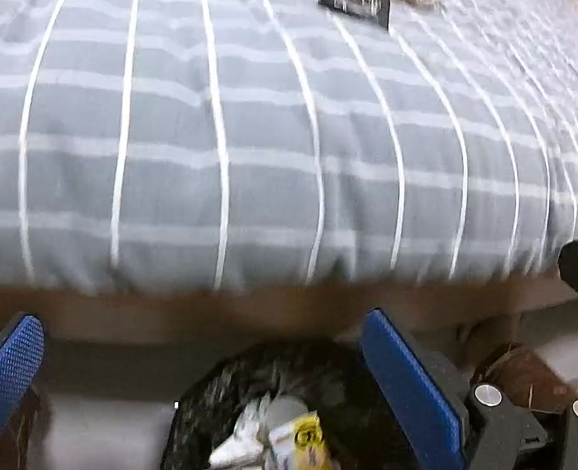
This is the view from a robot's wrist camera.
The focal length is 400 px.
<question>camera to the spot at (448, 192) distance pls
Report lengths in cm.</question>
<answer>Looks like 21.5 cm.</answer>
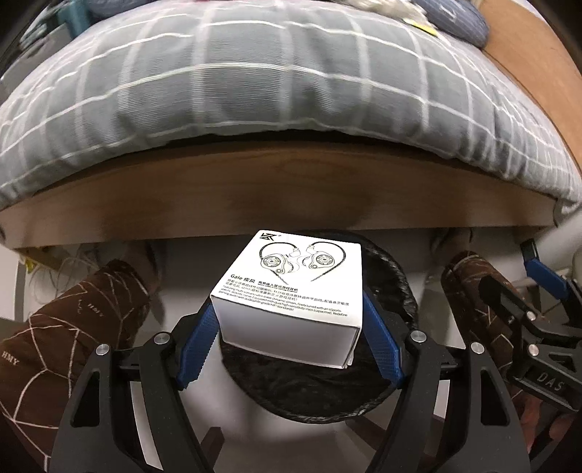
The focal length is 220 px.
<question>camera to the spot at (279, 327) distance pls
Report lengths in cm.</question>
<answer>Looks like 9.4 cm.</answer>
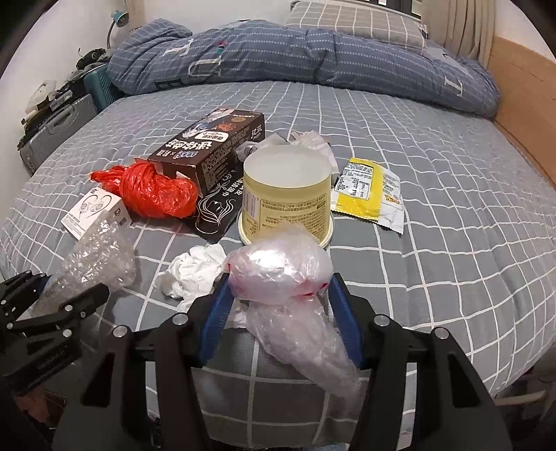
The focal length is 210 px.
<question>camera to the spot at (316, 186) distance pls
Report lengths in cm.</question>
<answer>Looks like 13.7 cm.</answer>
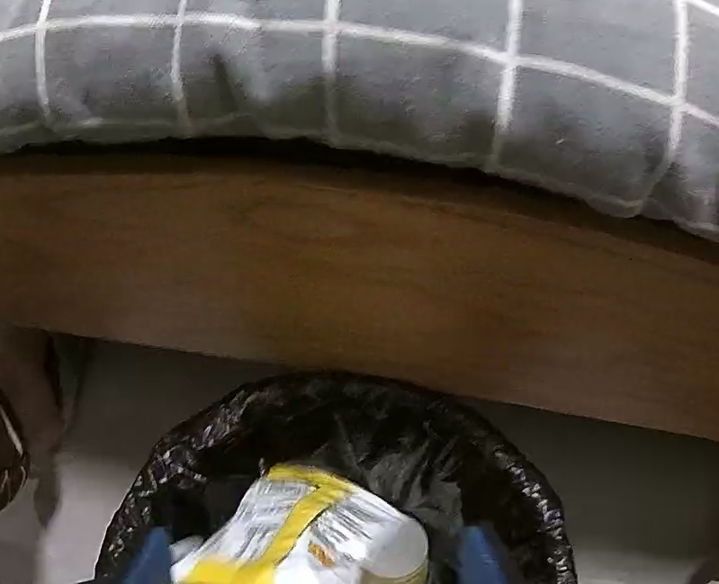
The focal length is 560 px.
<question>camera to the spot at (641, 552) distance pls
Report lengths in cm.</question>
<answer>Looks like 50.5 cm.</answer>
